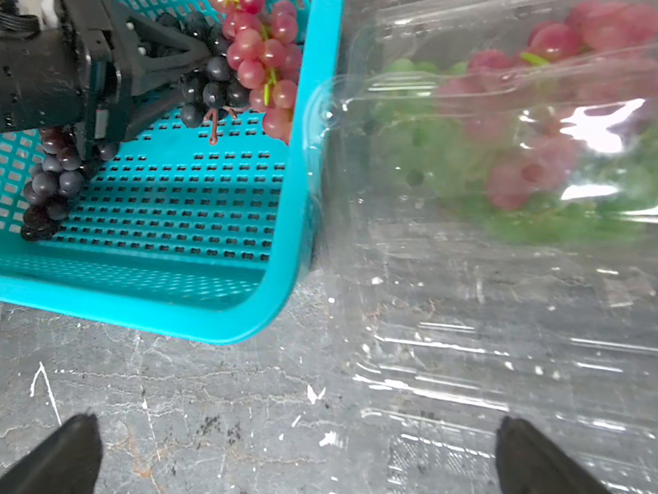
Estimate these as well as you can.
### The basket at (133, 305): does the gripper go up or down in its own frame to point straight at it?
Down

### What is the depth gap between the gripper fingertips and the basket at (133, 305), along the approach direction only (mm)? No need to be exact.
83mm

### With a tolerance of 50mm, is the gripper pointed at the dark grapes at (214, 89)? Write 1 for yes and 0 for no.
0

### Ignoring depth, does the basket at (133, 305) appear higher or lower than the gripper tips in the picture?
Higher

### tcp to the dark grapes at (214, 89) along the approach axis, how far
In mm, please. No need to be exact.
250mm

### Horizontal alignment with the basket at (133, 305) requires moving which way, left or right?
Left

